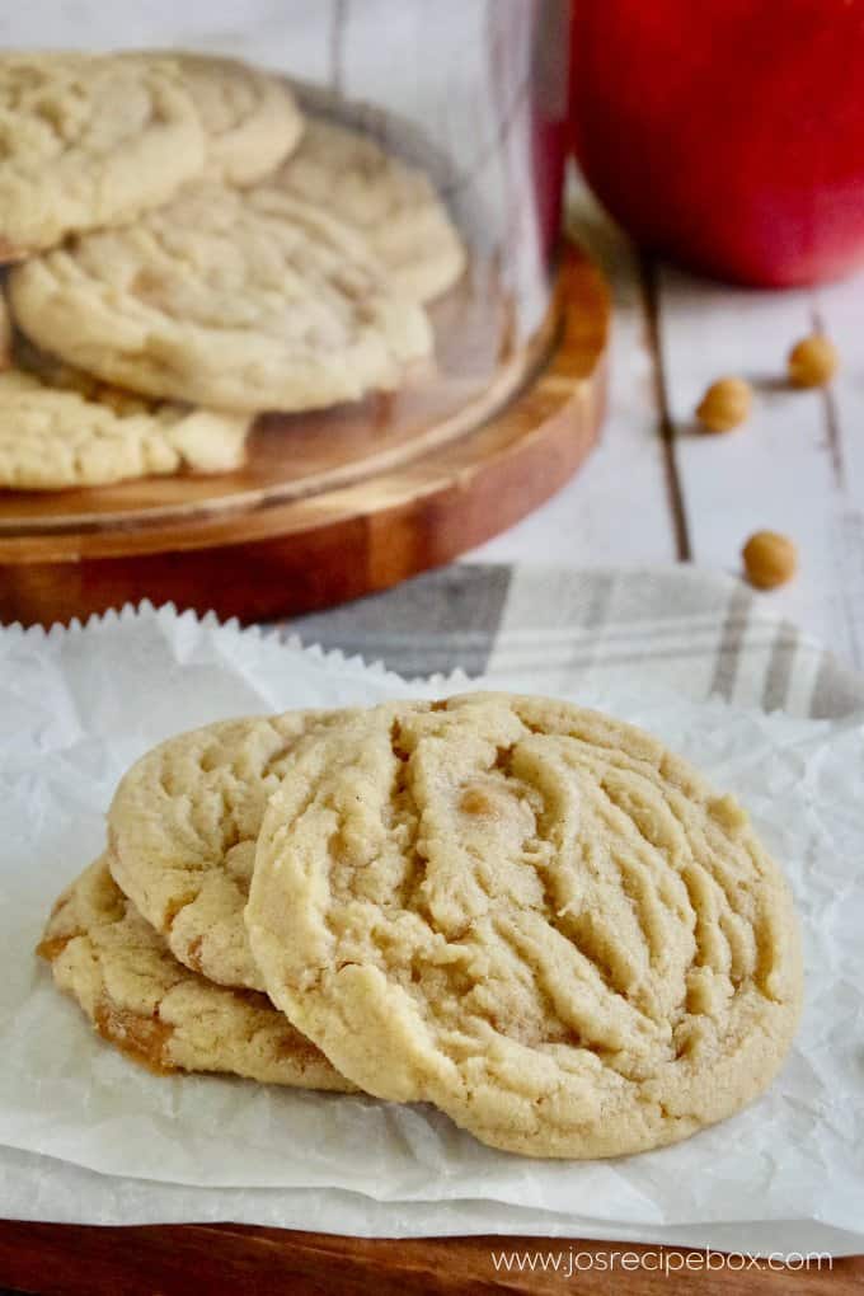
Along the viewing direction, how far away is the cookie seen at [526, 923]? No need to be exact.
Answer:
15 inches.
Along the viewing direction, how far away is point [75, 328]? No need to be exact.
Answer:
20 inches.
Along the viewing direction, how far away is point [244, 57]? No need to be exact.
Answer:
21 inches.
